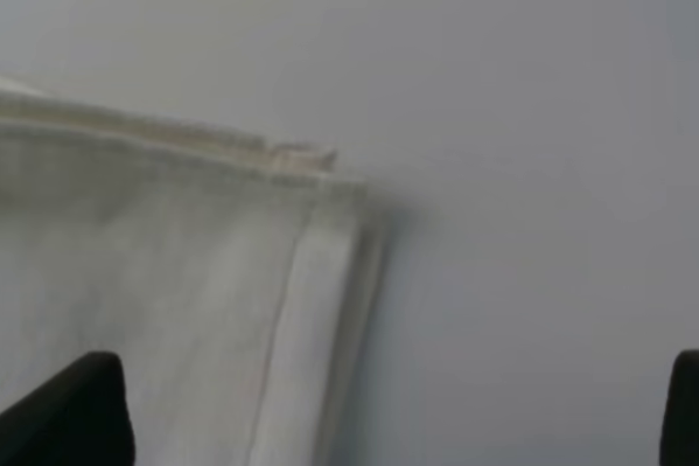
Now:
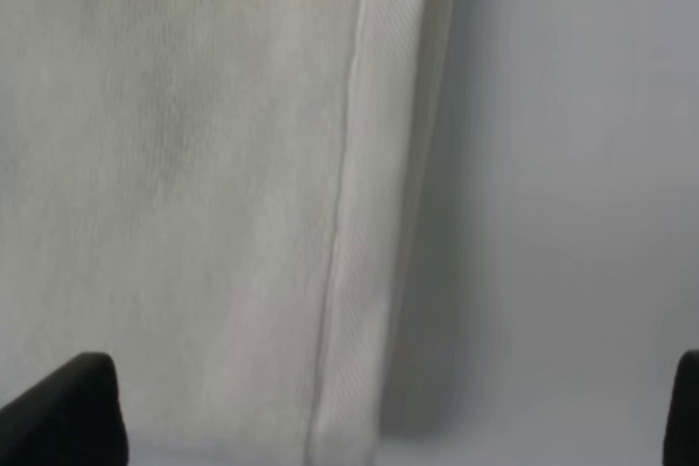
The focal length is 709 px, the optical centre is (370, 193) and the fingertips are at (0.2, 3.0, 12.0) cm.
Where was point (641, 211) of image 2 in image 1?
out of view
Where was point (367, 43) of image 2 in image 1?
[297, 295]
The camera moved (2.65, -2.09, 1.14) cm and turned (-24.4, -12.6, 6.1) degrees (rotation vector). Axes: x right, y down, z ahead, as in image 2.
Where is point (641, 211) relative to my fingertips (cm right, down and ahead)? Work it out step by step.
Same point in image 1: out of view, so can't triangulate
Depth by eye ≈ 22.2 cm
Right of the camera = (x - centre x) · depth / focal length = (641 - 370) · 22.2 / 709 = 8.5 cm
Down from the camera = (y - centre y) · depth / focal length = (211 - 193) · 22.2 / 709 = 0.6 cm
From the fingertips = (right, down, depth) - fingertips = (8.5, 0.6, 22.2) - (0.2, 3.0, 12.0) = (8.3, -2.4, 10.2) cm
Is that point where the fingertips would close? no
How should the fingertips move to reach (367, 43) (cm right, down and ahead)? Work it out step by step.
Same point in image 1: (297, 295)
Lens distortion: small
Corrected for the turn = (297, 295) rotated by (24.4, 12.6, -6.1) degrees = (451, -15)
Shift in x = 451 - 367 = 84 px
Pixels from centre = 451 - 370 = 81 px
Depth = (focal length · move right - pixels from centre · move ahead) / shift = (709 · 2.65 - 81 · 1.14) / 84 = (1878.85 - 92.34) / 84 = 1786.51 / 84 = 21.3 cm
Right of the camera = (x - centre x) · depth / focal length = (367 - 370) · 21.3 / 709 = -0.1 cm
Down from the camera = (y - centre y) · depth / focal length = (43 - 193) · 21.3 / 709 = -4.5 cm
From the fingertips = (right, down, depth) - fingertips = (-0.1, -4.5, 21.3) - (0.2, 3.0, 12.0) = (-0.3, -7.5, 9.3) cm
Is that point where the fingertips would close? no
